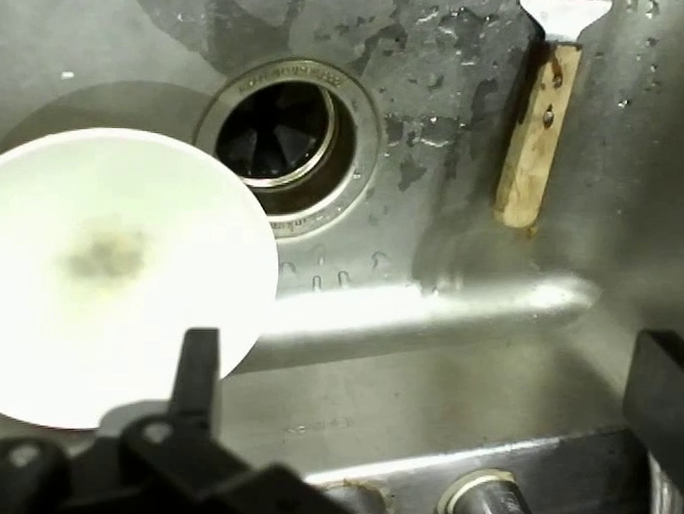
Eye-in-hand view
The estimated distance from the spot at pixel (126, 491) to the white bowl at (97, 274) is 31 centimeters.
The estimated depth of the white bowl at (97, 274) from the camera is 40 centimeters.
The distance of the wooden-handled spatula at (541, 129) from the spot at pixel (149, 144) is about 25 centimeters.
Between the spot at pixel (126, 491) and the wooden-handled spatula at (541, 129), the greater distance from the camera belongs to the wooden-handled spatula at (541, 129).
Of the spot at pixel (226, 453) and the spot at pixel (421, 400), the one in front from the camera's view is the spot at pixel (226, 453).
From the viewpoint of this photo, the spot at pixel (656, 452) is 15 centimeters away.
